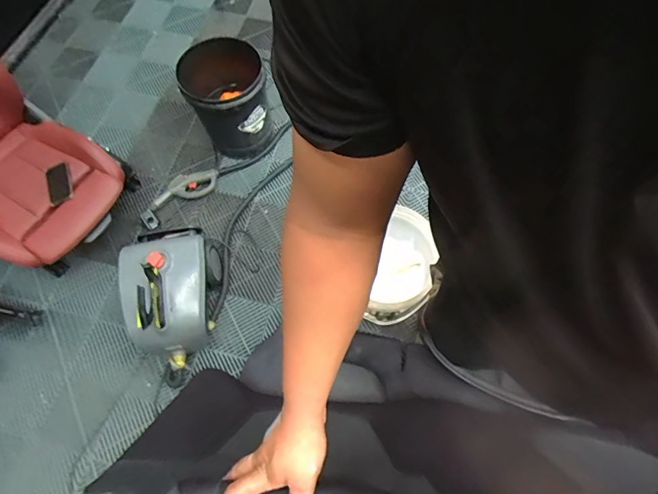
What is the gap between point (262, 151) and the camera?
172.9 centimetres

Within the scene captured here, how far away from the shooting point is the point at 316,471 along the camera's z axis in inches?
17.28

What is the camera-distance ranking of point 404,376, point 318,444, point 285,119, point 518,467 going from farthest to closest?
point 285,119 → point 404,376 → point 518,467 → point 318,444

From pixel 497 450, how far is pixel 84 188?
5.144 ft

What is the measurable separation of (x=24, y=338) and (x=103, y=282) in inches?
11.76

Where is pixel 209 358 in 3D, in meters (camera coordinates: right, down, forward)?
(-0.413, 0.386, 1.370)

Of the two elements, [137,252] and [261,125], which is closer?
[137,252]

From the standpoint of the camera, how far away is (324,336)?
1.358ft

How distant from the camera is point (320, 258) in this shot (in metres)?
0.386

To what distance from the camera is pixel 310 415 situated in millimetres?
445

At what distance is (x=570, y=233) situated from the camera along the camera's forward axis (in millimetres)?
213

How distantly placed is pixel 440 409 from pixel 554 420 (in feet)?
0.938

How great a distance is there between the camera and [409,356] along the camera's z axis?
1.215m

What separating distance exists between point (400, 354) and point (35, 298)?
132.7cm

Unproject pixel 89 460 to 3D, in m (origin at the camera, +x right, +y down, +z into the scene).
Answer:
(-0.759, 0.677, 1.274)

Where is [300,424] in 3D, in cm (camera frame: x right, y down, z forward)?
(-3.2, 20.1, 44.4)

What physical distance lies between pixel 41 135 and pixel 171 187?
49.8cm

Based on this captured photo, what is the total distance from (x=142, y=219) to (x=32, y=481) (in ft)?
3.046

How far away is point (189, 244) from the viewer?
135.2 centimetres

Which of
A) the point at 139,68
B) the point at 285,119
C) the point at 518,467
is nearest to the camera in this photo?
the point at 518,467

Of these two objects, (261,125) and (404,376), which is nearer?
(404,376)

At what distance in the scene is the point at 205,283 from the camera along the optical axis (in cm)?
134.8

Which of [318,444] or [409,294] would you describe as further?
[409,294]
